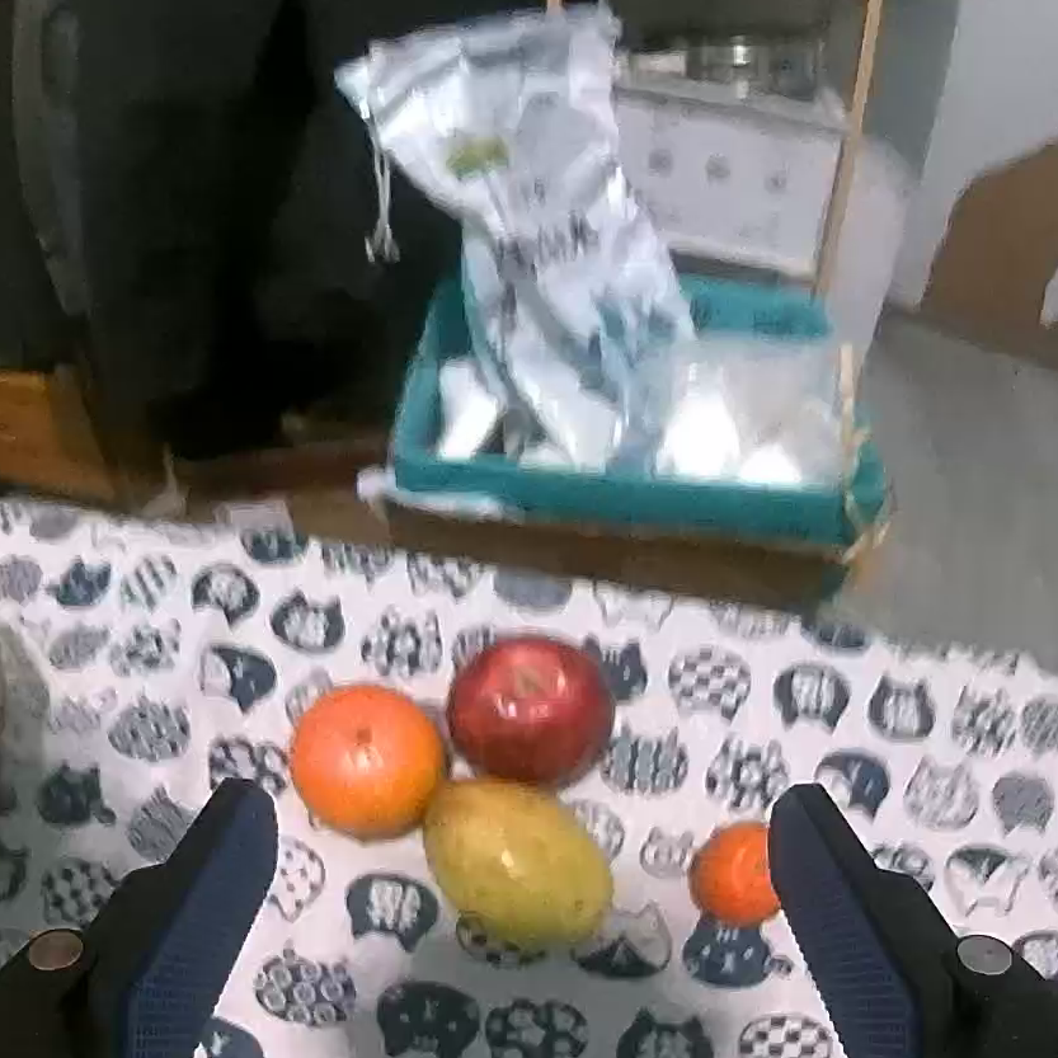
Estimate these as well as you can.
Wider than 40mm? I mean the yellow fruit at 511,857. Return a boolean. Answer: True
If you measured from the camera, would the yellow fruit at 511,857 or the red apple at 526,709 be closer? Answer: yellow fruit
